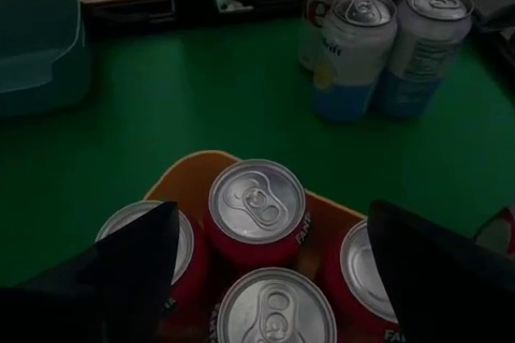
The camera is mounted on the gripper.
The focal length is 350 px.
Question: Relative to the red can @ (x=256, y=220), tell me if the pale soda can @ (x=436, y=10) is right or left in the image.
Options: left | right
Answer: right

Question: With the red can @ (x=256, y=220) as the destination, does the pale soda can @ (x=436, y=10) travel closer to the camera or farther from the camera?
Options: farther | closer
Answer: closer

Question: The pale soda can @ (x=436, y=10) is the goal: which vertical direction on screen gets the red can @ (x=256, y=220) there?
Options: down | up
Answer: up

